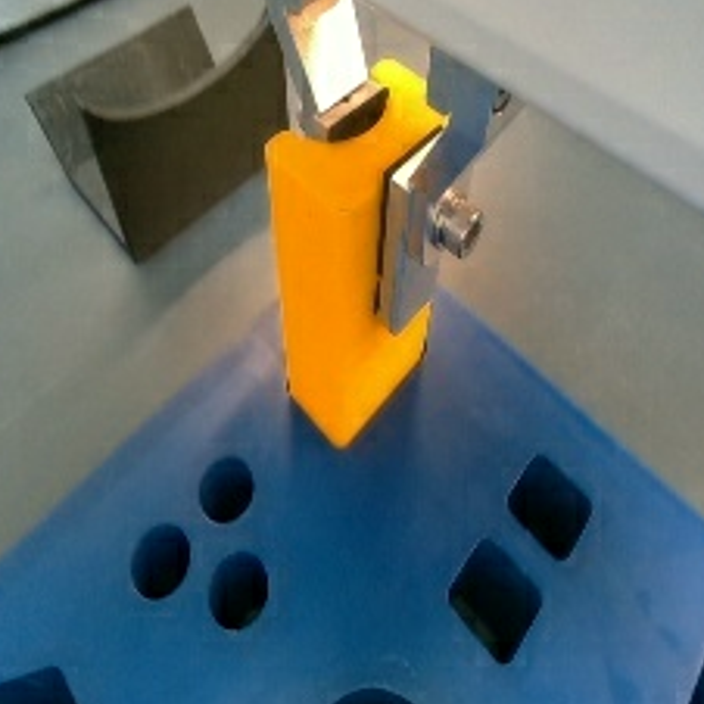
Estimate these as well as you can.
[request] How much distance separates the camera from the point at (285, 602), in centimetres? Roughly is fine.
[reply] 15 cm
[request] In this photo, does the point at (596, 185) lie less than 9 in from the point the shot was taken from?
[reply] no
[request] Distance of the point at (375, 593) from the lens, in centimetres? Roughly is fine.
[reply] 15 cm
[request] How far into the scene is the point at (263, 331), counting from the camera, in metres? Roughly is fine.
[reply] 0.19 m
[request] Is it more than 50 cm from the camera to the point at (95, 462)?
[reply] no
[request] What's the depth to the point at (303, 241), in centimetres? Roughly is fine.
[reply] 13 cm
